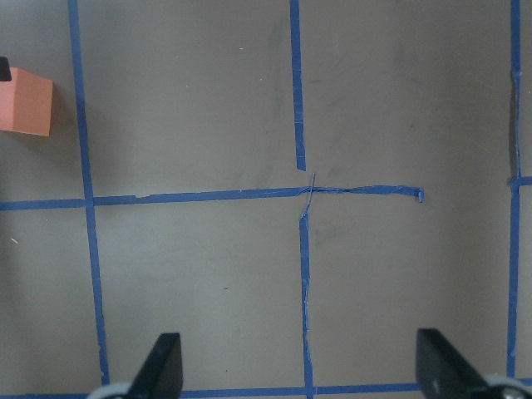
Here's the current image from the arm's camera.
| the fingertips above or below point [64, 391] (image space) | Above |
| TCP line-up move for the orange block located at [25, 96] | Left by 259 mm, then up by 139 mm |
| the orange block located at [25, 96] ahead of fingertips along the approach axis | 241 mm |
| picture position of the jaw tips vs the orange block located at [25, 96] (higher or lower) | Lower |
